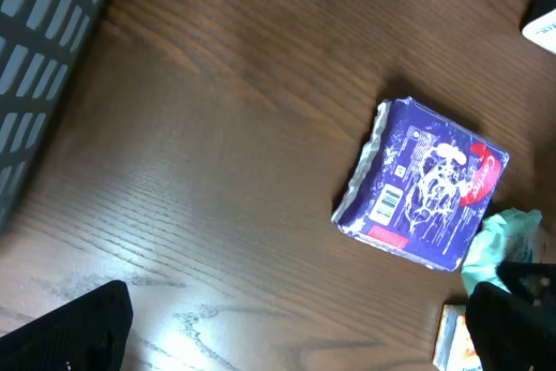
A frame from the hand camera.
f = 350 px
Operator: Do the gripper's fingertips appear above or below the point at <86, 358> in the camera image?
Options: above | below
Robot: above
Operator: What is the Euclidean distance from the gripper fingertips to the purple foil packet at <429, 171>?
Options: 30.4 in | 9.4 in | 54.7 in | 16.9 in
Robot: 9.4 in
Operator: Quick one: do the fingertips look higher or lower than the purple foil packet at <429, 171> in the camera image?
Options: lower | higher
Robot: lower
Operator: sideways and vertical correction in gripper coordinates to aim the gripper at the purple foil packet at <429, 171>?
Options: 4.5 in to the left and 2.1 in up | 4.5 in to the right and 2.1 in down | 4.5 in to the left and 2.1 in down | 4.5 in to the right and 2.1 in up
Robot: 4.5 in to the right and 2.1 in down
